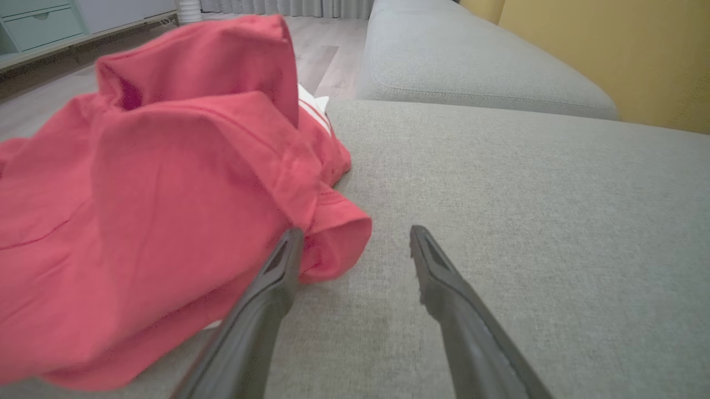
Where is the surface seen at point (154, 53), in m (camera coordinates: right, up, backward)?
(-0.077, 0.061, -0.100)

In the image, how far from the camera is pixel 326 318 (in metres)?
0.151

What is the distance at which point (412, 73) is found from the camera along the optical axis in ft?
1.831

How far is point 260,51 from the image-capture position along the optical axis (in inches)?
3.99

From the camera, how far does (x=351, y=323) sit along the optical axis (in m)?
0.150

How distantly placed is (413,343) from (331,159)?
12.7 centimetres

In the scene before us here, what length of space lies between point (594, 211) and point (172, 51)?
0.290 metres

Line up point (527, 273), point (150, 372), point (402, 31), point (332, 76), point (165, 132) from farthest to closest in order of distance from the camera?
1. point (332, 76)
2. point (402, 31)
3. point (527, 273)
4. point (150, 372)
5. point (165, 132)

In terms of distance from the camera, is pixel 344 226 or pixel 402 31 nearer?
pixel 344 226

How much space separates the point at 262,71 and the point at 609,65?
35.03 inches

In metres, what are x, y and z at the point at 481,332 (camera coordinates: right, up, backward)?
(0.030, -0.028, -0.062)

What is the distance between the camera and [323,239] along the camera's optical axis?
13.5 centimetres

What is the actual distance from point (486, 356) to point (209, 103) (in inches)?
4.24

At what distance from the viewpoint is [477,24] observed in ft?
3.220

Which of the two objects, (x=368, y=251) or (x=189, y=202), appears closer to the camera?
(x=189, y=202)

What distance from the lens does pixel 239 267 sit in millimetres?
109

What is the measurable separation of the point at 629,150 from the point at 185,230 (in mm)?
418

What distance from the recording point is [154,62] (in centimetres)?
10.1

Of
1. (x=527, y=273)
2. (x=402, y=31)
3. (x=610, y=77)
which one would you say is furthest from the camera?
(x=402, y=31)

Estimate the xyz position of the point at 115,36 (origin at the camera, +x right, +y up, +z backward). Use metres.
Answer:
(-1.889, 1.379, -2.019)

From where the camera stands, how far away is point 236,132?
92mm

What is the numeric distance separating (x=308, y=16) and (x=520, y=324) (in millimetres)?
3879

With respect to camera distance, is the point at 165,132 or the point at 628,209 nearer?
the point at 165,132
